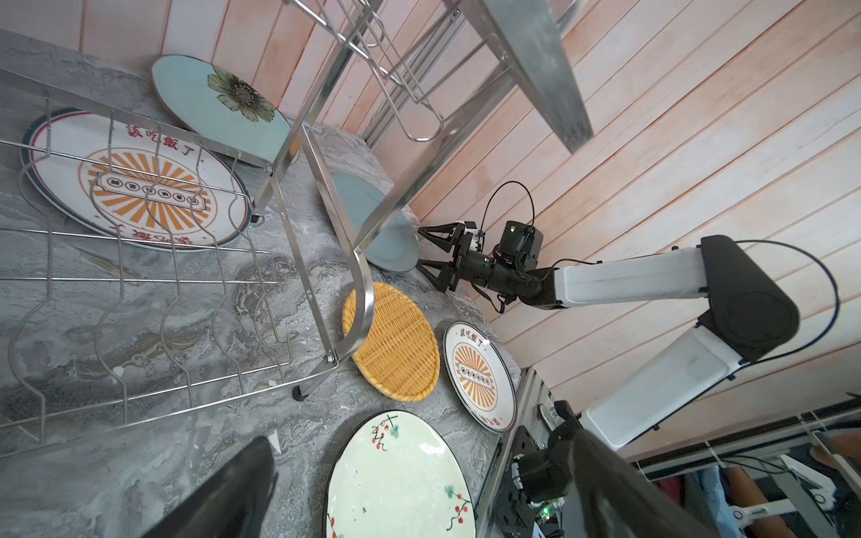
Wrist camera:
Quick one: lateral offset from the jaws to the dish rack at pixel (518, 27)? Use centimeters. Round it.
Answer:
right 3
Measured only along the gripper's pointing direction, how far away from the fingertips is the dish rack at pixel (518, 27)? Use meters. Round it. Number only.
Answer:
0.05
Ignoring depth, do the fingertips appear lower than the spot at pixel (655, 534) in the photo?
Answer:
no
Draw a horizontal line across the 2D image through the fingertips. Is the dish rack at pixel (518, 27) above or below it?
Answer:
above
